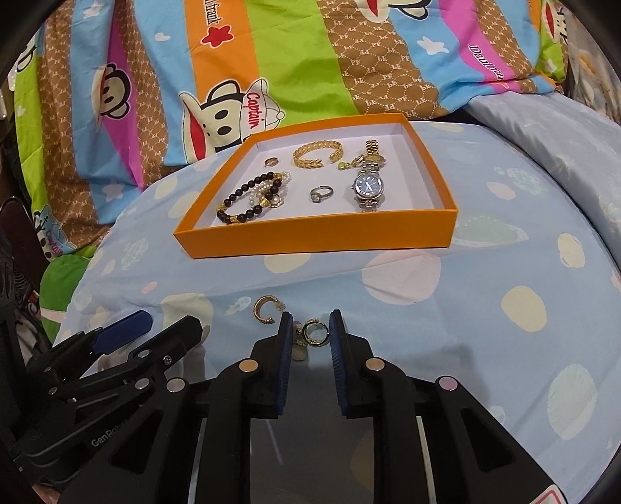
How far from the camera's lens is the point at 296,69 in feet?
1.091

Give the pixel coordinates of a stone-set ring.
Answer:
(321,193)

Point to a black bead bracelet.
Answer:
(248, 198)

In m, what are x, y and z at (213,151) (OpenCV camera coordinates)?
(-0.190, -0.213, 0.405)

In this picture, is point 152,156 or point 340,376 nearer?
point 340,376

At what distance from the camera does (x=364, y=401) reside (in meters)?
0.065

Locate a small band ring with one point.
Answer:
(271, 161)

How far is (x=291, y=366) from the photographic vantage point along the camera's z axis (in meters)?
0.118

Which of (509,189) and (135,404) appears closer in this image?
(135,404)

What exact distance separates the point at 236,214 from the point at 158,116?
17.74 inches

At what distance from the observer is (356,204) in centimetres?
19.1

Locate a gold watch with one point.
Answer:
(373,153)

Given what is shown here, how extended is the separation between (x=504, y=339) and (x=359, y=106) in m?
0.378

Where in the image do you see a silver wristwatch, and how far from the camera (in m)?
(368, 186), 0.179 m

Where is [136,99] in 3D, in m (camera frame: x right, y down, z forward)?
(-0.458, -0.421, 0.390)

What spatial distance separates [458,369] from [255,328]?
11.5 centimetres

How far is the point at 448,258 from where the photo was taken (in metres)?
0.136

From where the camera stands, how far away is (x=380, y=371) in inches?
2.88

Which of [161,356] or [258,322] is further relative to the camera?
[258,322]

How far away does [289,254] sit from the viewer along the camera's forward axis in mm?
170

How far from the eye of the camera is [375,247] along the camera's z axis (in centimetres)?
15.2

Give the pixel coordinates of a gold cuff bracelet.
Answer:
[316,155]

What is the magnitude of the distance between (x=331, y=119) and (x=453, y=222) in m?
0.225
